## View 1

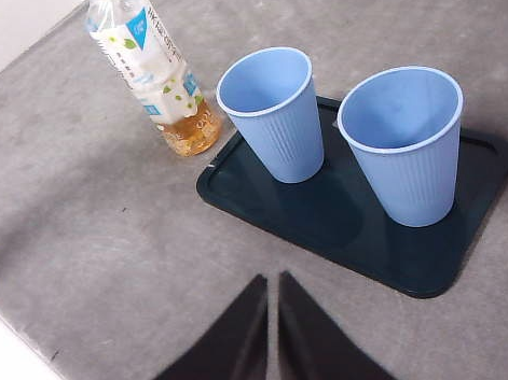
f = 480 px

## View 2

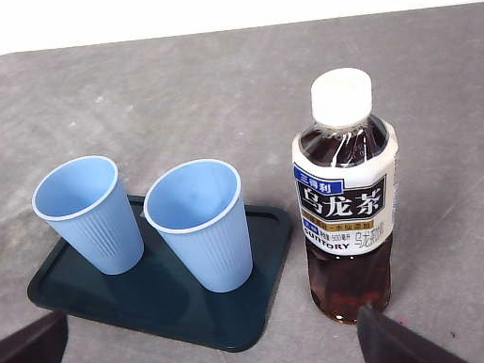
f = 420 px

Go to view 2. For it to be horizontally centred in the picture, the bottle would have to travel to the left.
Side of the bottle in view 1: left.
